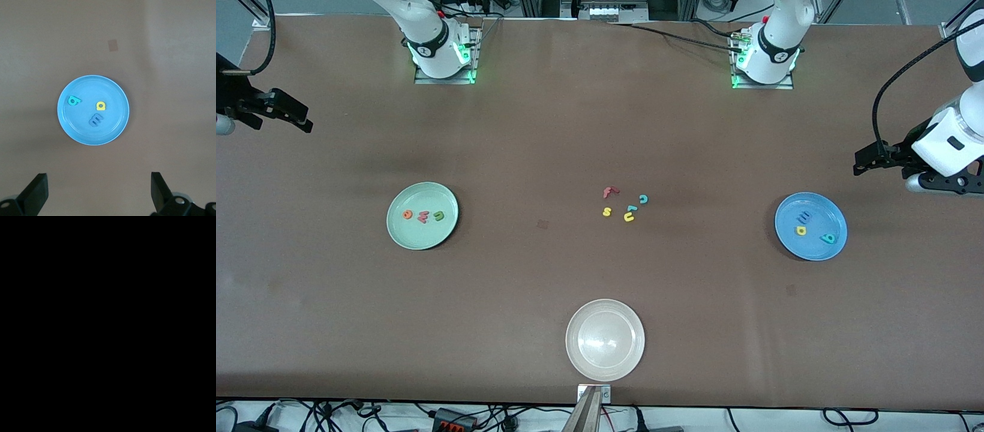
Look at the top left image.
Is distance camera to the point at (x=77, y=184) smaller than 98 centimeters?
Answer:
Yes.
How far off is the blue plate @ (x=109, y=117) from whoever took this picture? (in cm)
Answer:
About 50.2 centimeters.
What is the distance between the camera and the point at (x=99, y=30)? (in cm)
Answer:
Roughly 46.7 centimeters from the viewpoint.
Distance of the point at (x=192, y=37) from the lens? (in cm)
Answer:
Its depth is about 46.7 centimeters.
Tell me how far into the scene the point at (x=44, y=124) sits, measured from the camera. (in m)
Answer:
It's about 0.513 meters away.
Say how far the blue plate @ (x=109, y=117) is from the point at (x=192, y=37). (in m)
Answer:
Estimated: 0.315 meters.
